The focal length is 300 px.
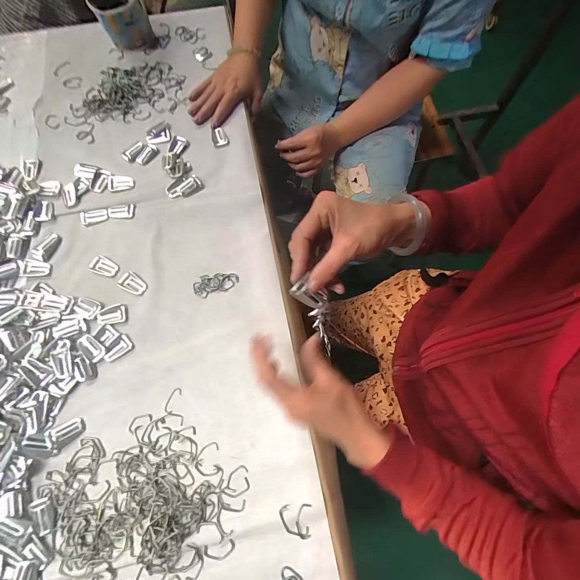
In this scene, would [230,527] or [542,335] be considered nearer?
[542,335]

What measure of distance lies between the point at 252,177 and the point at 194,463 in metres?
0.436

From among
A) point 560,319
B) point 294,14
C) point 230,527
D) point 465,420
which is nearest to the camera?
point 560,319

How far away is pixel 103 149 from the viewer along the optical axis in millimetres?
564

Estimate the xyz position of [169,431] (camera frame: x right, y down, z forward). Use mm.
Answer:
(-157, 188, 403)

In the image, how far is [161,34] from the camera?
67.8 centimetres

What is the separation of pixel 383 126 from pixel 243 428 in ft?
2.006

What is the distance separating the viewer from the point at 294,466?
0.382 metres

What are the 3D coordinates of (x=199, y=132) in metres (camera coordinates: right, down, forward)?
(-0.160, -0.283, 0.573)

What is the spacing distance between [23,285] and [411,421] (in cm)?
60.2

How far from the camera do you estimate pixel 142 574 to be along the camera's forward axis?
1.153ft

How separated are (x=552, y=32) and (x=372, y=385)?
133.3 cm

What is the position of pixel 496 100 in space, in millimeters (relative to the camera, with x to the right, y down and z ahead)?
(761, -693, 1090)

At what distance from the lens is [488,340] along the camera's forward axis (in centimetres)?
24.7

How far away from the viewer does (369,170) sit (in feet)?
2.011

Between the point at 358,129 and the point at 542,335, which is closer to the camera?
the point at 542,335

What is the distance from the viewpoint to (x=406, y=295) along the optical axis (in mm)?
513

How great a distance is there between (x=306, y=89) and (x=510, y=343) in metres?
0.648

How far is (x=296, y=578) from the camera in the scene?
338mm

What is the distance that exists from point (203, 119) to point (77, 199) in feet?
0.824

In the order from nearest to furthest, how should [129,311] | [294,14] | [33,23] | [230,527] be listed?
[230,527], [129,311], [294,14], [33,23]

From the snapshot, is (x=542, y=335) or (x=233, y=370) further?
(x=233, y=370)

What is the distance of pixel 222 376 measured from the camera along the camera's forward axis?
43.0cm
